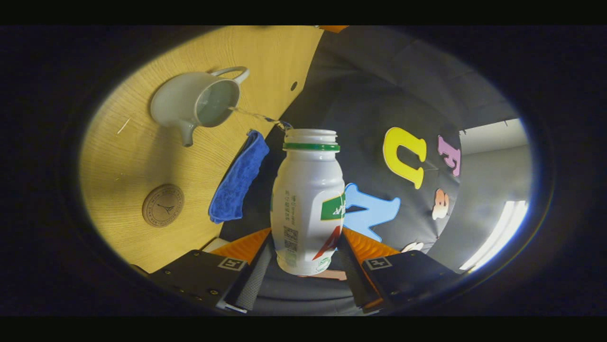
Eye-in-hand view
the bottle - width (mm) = 54
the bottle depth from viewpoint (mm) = 90
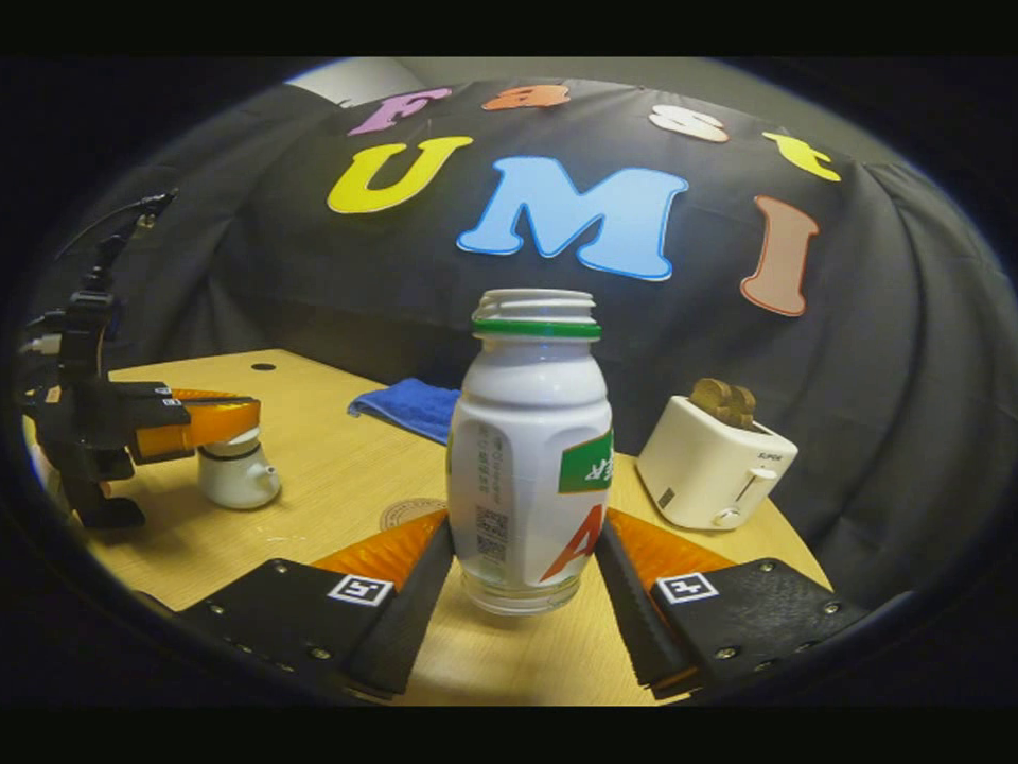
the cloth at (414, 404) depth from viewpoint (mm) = 464
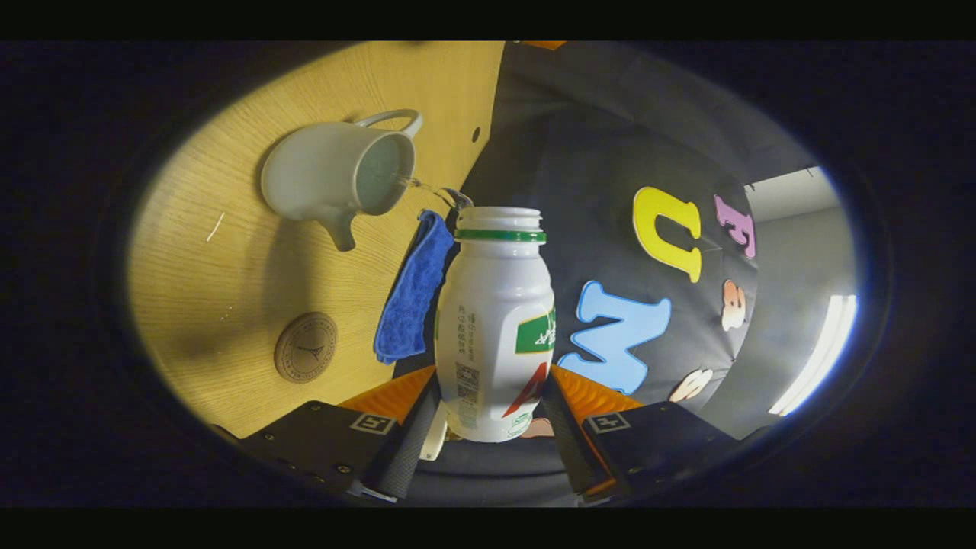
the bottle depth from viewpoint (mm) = 90
